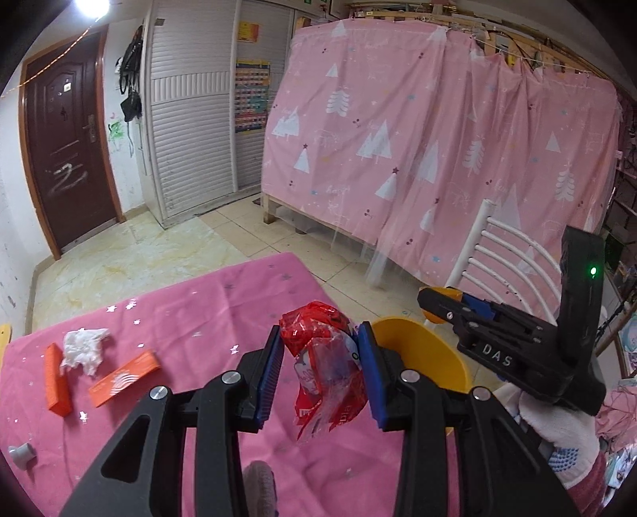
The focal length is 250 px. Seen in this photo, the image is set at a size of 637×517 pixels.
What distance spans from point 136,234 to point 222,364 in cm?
210.5

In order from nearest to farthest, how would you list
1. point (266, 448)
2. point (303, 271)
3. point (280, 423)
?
point (266, 448) < point (280, 423) < point (303, 271)

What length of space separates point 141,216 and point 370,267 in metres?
2.14

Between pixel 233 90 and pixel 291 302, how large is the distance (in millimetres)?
2061

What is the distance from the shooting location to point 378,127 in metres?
1.09

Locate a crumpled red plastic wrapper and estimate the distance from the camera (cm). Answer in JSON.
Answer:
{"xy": [325, 358], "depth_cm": 9.8}

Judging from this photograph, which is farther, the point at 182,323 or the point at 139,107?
the point at 139,107

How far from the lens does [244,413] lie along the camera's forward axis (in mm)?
65

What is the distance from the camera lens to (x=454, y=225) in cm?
103.4

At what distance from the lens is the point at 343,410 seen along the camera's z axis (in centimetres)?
10.2

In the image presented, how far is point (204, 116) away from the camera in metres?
1.47

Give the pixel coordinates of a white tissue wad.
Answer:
(84,350)

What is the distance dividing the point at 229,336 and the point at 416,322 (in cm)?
32.7

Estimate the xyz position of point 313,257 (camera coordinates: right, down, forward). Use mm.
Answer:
(-42, -93, 1597)

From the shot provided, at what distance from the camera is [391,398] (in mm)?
70

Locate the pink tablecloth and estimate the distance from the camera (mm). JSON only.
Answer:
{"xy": [191, 318], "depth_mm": 254}

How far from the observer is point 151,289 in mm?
1232

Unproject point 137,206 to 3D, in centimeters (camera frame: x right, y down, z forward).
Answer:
(-182.8, -65.5, 189.1)

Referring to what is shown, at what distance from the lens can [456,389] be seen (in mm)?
344

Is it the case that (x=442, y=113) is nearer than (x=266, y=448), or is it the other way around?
(x=266, y=448)
